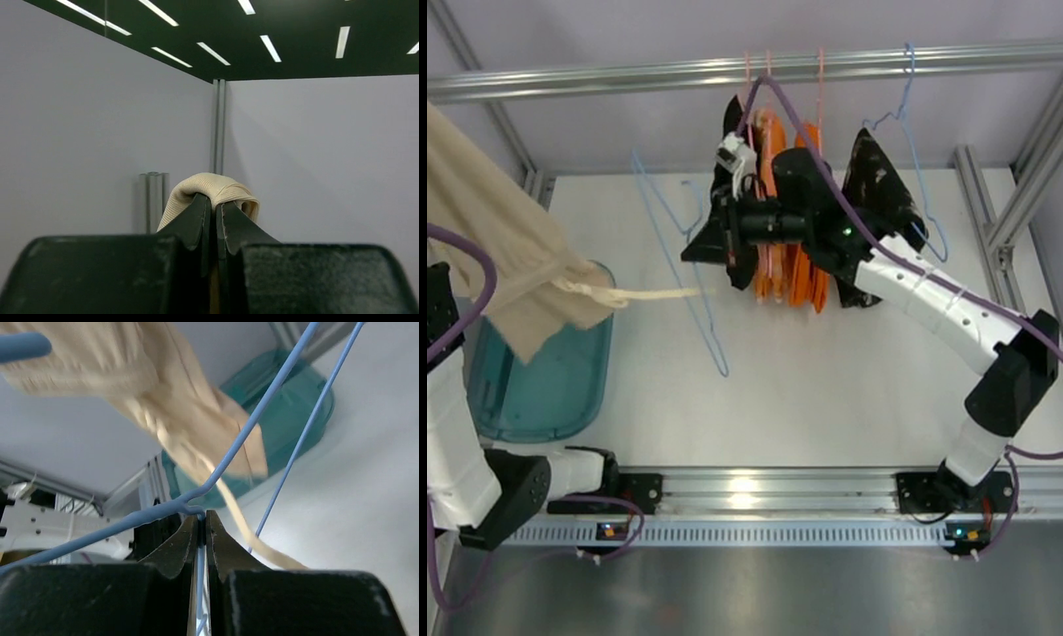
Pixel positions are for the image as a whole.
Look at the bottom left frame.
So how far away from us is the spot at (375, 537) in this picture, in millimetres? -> 375 millimetres
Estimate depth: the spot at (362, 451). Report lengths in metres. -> 0.430 metres
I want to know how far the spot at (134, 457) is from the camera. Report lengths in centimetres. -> 74.3 centimetres
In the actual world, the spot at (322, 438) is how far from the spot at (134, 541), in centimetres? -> 40.1 centimetres
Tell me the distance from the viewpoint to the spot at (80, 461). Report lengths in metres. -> 0.698 metres
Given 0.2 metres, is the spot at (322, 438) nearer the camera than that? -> nope
